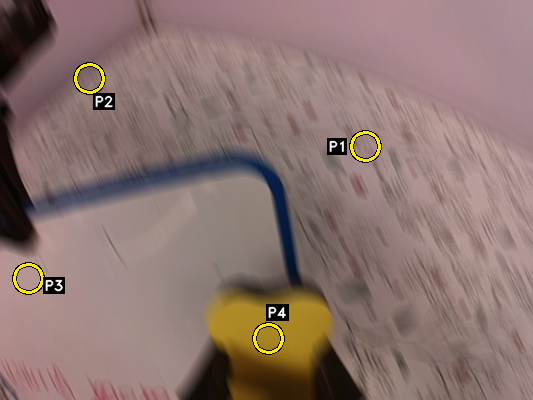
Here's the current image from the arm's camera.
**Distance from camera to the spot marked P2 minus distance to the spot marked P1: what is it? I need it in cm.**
Approximately 14.8 cm.

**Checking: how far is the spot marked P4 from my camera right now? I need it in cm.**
The spot marked P4 sits about 7.8 cm away.

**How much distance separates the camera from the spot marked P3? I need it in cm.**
12.6 cm.

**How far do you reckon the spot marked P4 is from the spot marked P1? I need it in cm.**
Looks like 32.8 cm.

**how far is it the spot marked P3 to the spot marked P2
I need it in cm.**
Approximately 55.6 cm.

